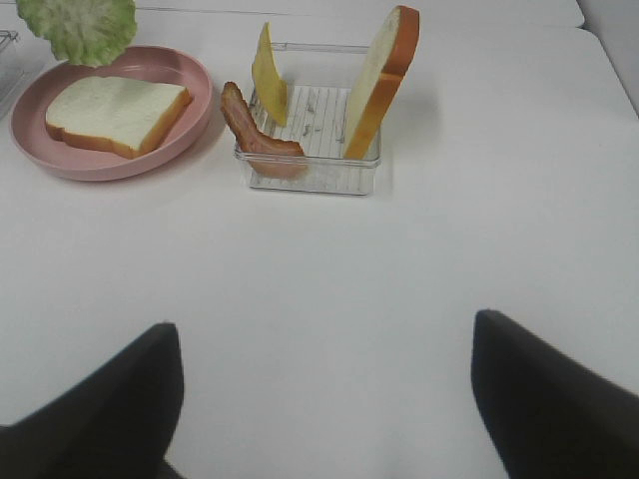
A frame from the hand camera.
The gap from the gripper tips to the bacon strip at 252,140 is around 14.1 in.
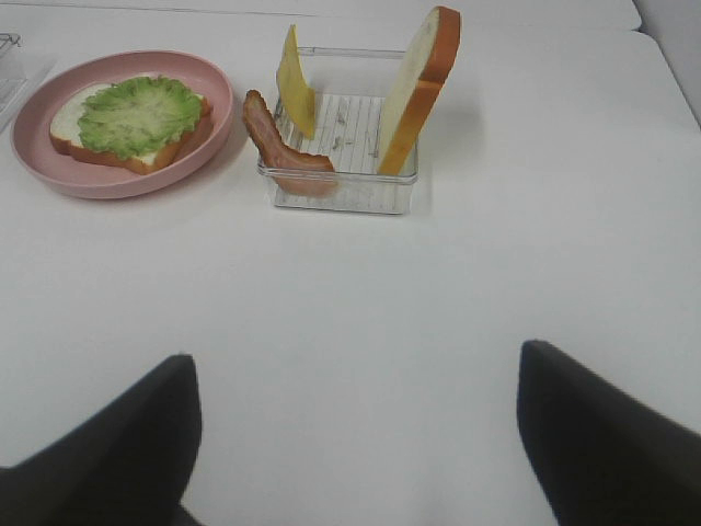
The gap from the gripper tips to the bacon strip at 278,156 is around 14.1 in.
